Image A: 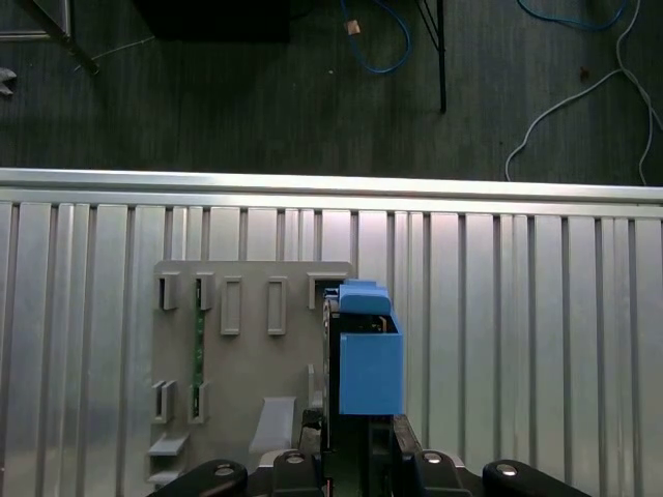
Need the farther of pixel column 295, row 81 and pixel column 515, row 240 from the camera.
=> pixel column 295, row 81
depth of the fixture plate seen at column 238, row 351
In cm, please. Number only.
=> 41.9
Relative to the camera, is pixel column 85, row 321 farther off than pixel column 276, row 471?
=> yes
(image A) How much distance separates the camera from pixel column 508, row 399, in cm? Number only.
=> 44.4
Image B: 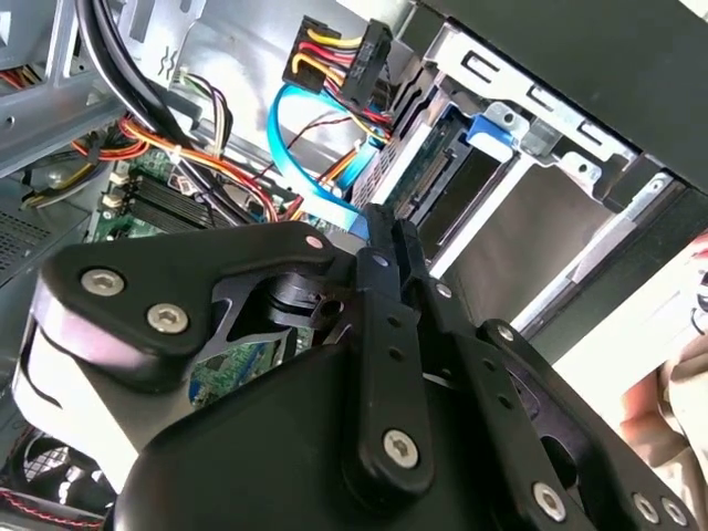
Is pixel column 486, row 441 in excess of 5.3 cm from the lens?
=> yes
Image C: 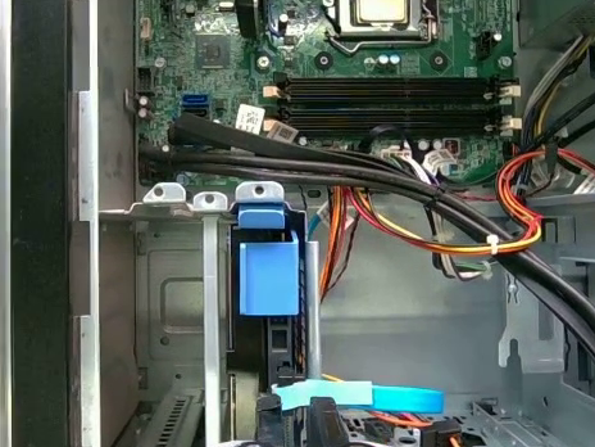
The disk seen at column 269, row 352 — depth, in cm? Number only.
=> 18.6
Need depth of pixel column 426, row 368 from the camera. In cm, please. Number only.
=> 34.4
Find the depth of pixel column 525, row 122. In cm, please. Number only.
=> 32.9
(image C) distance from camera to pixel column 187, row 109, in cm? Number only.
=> 31.2
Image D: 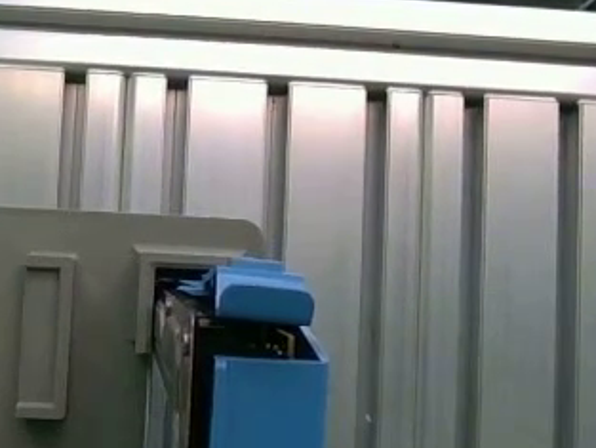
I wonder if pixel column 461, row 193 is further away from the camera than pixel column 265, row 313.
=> yes
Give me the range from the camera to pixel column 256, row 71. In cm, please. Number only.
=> 29.5
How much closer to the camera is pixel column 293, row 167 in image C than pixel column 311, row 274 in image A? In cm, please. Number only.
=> 16.7
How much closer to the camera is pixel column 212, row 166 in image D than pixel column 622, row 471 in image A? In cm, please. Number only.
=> 15.6
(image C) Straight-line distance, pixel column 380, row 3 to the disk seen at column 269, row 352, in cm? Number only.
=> 24.1
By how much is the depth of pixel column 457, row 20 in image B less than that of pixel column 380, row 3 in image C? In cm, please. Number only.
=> 19.9
